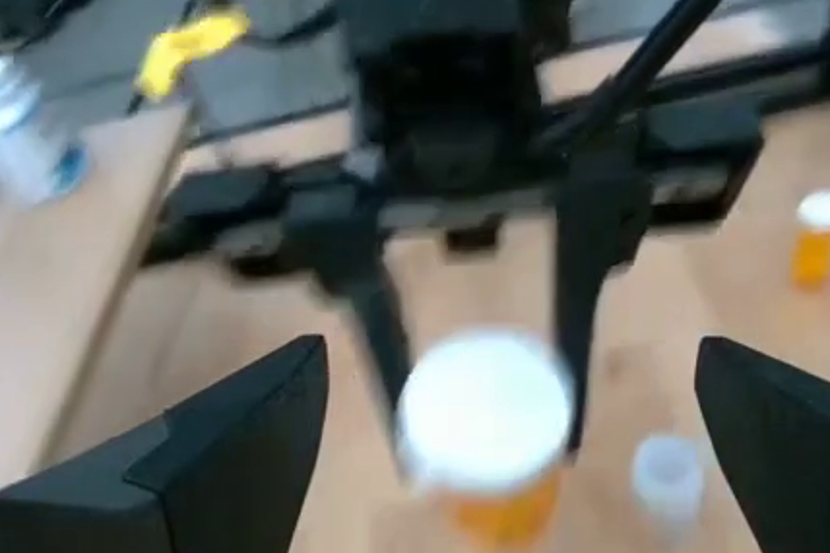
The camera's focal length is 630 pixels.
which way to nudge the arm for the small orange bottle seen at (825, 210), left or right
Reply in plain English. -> Right, that's it.
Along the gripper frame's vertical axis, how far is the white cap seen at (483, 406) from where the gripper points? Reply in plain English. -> The TCP, moving up or down in gripper coordinates to center on the white cap seen at (483, 406), needs to go 1.2 inches down.
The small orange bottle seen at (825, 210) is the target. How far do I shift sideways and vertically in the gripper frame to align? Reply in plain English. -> The gripper should go 8.3 inches right and 1.6 inches down.
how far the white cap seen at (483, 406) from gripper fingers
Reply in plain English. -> Distance is 2.0 inches.
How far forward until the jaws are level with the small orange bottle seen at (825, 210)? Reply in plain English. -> 10.4 inches forward.
